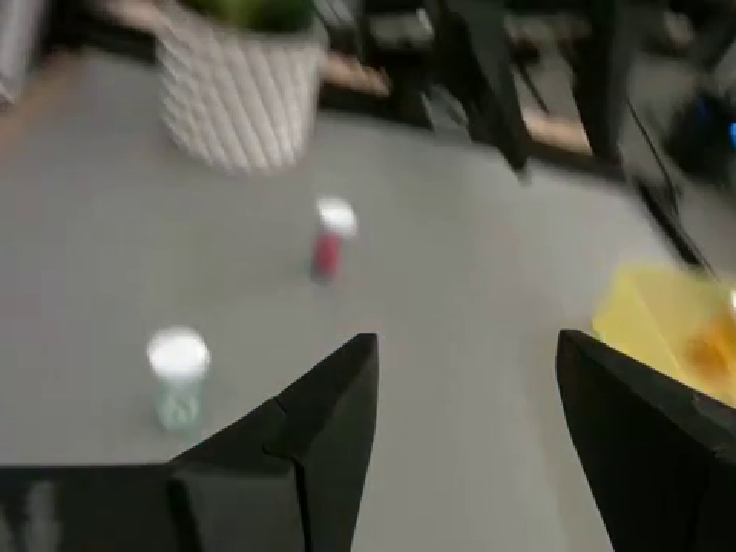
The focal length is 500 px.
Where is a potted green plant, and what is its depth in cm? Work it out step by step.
Position in the image: (243, 85)
Edges: (161, 86), (319, 86)
Span in pixels = 319 − 161 = 158 px
Actual span ≈ 12.9 cm
Distance = focal length × actual span ÷ span in pixels = 500 × 12.9 ÷ 158 = 40.8 cm
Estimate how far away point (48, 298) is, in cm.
29.7
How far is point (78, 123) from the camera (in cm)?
41.9
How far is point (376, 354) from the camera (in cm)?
10.0
